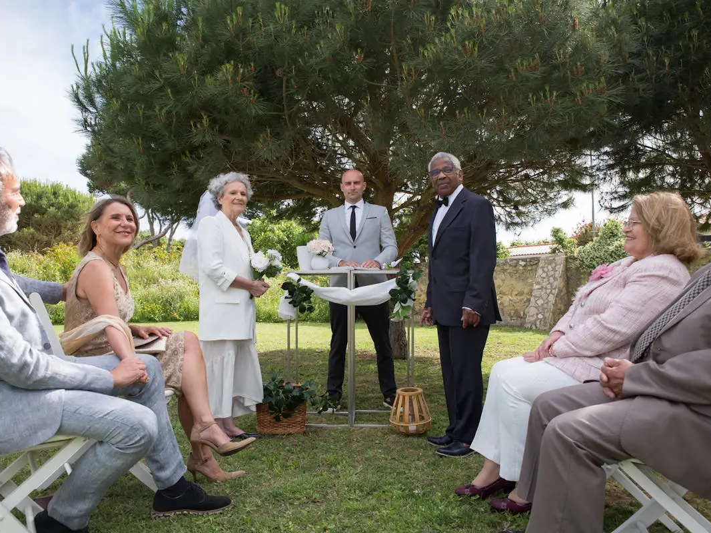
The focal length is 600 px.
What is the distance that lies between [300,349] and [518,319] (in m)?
5.36

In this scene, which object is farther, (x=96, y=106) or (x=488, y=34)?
(x=96, y=106)

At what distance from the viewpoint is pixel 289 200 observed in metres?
7.39

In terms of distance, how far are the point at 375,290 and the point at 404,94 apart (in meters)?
1.53

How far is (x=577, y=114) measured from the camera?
4158mm

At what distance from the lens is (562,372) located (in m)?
2.59

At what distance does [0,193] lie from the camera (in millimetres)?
2040

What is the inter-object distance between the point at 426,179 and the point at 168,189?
7.61 feet

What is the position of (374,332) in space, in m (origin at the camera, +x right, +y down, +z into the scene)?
(0.16, 0.54, 4.84)

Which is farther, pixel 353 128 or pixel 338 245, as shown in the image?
pixel 353 128

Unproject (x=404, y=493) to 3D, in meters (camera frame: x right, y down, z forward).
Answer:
(0.24, 1.12, 2.94)

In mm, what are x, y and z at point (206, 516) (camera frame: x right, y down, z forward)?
(-668, 1125, 2667)

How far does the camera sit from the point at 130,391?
8.29 ft

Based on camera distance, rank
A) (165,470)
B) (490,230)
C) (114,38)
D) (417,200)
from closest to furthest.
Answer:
(165,470), (490,230), (114,38), (417,200)

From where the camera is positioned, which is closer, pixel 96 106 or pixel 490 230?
pixel 490 230

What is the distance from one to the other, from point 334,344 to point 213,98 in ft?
7.14

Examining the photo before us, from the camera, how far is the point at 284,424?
4134mm

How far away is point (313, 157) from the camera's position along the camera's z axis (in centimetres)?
603

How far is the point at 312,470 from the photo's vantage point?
3347 mm

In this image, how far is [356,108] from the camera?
5.44 m

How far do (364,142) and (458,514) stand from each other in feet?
13.5

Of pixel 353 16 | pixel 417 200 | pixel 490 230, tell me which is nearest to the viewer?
pixel 490 230

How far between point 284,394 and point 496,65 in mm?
2727
